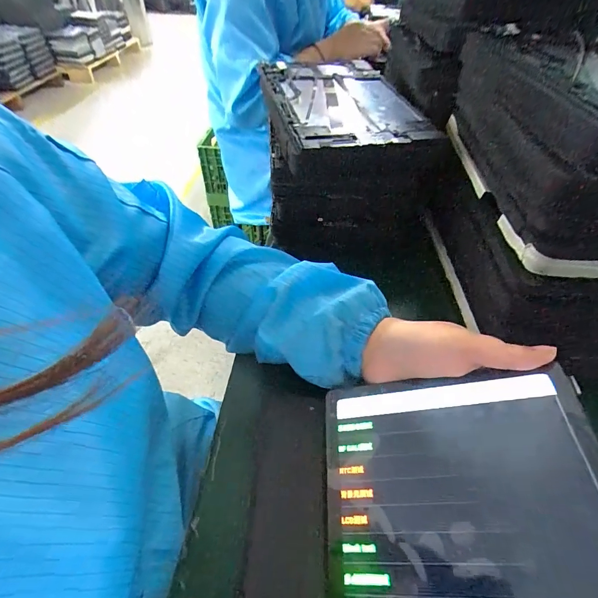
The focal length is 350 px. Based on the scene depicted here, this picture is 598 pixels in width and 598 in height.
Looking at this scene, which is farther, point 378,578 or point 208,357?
point 208,357

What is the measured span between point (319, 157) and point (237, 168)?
64.3cm

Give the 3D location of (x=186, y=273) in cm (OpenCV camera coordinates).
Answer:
(-9.2, -2.1, 28.8)

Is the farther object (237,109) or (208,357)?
(208,357)

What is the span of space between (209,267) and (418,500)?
0.224m

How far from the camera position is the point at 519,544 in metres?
0.174

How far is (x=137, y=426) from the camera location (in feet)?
0.759

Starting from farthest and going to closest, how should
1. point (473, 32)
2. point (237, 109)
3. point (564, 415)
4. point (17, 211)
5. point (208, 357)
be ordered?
point (208, 357)
point (237, 109)
point (473, 32)
point (564, 415)
point (17, 211)

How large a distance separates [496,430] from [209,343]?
3.479 feet

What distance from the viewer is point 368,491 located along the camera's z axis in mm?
213

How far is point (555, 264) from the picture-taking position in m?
0.236

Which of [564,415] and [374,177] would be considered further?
[374,177]

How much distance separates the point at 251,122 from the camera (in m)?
0.776

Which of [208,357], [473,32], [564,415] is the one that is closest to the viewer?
[564,415]

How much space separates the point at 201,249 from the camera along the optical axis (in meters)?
0.290

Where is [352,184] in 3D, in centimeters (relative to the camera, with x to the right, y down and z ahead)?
(5.4, -11.5, 35.3)

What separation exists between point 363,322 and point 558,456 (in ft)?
0.439

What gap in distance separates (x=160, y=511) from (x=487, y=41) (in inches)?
20.05

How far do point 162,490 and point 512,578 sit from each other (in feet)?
0.709

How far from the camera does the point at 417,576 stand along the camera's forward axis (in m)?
0.181

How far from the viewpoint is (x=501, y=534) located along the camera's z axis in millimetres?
179

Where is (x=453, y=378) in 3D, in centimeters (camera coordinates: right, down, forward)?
(10.3, 5.3, 23.4)

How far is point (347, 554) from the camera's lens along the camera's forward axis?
0.647ft
